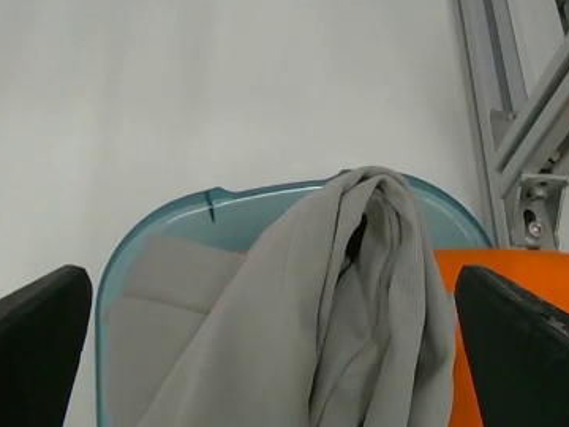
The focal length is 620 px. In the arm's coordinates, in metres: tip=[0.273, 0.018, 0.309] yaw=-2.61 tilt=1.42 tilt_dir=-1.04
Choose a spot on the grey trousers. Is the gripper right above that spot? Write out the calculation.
Grey trousers: pixel (282, 372)
Where the gripper would land: (264, 390)
Error right in the picture: about 0.006 m
Error up in the picture: about 0.007 m
Picture right, in the arm's axes = (cos(yaw), sin(yaw)) = (cos(-2.61), sin(-2.61)) = (-0.862, -0.507)
Picture up, in the arm's axes = (-sin(yaw), cos(yaw)) = (0.507, -0.862)
Move = error right * picture right + error up * picture up = 0.006 * (-0.862, -0.507) + 0.007 * (0.507, -0.862) = (-0.002, -0.009) m
Target = tip + move = (0.273, 0.018) + (-0.002, -0.009) = (0.271, 0.009) m
Length of the move = sqrt((-0.002)^2 + (-0.009)^2) = 0.009 m
Lined up (within 0.02 m)? 0.009 < 0.02, so yes
